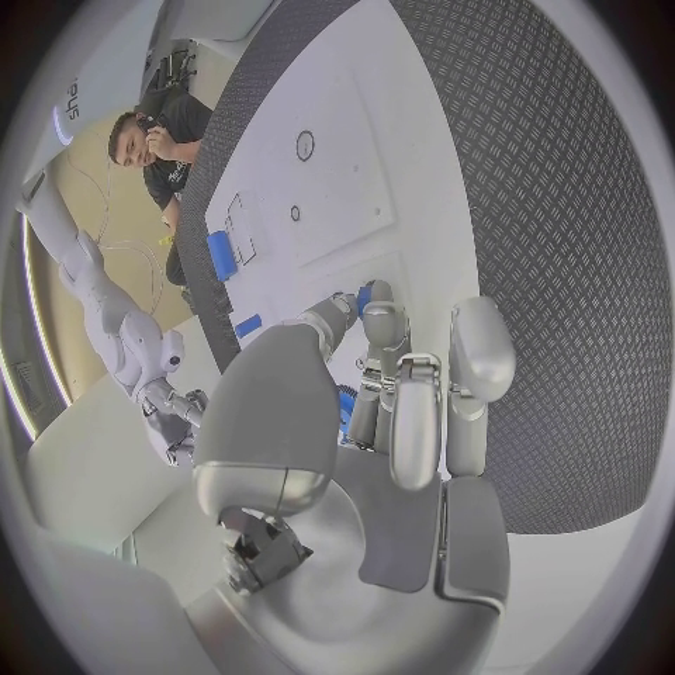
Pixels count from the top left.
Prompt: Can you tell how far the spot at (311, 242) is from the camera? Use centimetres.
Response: Depth: 16.8cm.

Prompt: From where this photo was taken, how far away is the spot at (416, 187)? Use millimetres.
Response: The spot at (416, 187) sits about 108mm away.

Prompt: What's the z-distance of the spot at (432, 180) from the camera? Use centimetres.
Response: About 10.0cm.

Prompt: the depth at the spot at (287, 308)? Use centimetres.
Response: Approximately 22.2cm.

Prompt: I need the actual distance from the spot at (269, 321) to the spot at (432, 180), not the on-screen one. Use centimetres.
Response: Roughly 22.7cm in a straight line.

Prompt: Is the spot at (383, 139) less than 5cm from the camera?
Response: no

